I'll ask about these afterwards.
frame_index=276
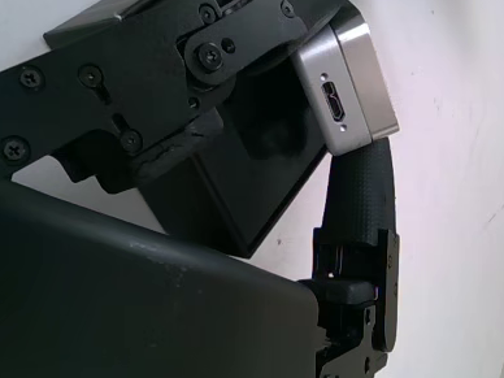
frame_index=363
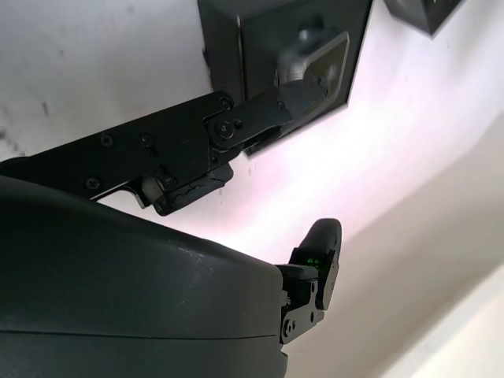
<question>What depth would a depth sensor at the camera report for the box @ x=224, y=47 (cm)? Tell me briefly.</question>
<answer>Roughly 14.7 cm.</answer>
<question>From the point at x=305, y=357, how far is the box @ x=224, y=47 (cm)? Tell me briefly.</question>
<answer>~75.5 cm</answer>
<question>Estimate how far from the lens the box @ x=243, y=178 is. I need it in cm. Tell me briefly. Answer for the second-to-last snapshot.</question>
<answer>17.1 cm from the camera.</answer>
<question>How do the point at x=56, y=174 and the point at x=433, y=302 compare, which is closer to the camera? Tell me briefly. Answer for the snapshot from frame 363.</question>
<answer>Closer: the point at x=56, y=174</answer>
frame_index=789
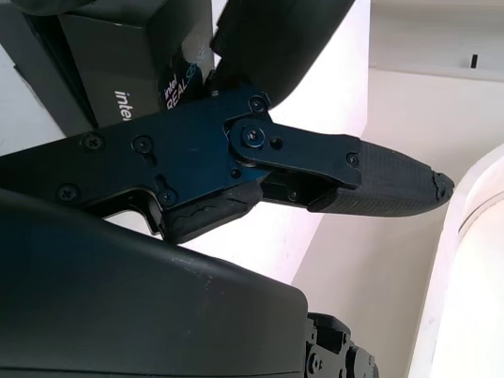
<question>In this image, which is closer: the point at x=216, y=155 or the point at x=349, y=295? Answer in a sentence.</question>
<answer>I'd say the point at x=216, y=155.</answer>
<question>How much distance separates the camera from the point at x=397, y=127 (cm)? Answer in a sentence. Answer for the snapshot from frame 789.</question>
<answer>The depth is 93.1 cm.</answer>
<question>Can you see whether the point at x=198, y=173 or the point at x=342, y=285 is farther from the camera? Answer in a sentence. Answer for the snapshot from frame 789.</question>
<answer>That would be the point at x=342, y=285.</answer>
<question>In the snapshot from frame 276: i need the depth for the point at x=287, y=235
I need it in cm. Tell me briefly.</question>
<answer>Approximately 26.2 cm.</answer>
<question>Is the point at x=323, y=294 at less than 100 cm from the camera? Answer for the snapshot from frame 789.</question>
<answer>Yes</answer>
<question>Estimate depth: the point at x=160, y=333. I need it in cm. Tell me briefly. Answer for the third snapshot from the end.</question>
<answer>About 7.1 cm from the camera.</answer>
